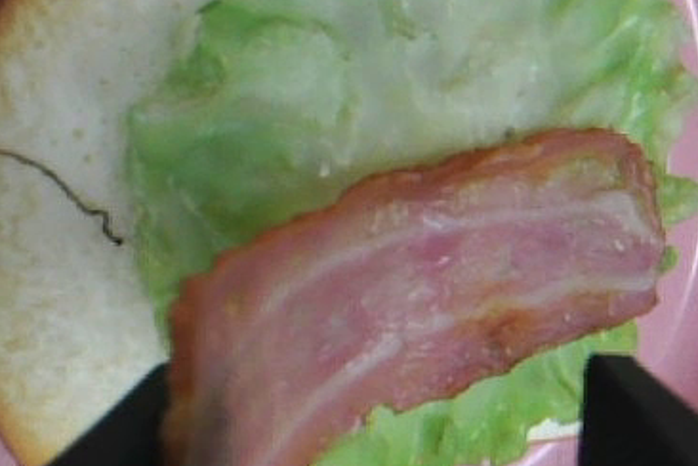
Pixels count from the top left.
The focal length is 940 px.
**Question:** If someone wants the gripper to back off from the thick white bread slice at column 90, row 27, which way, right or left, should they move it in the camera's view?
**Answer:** right

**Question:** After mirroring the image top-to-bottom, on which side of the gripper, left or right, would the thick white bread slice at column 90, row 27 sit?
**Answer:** left

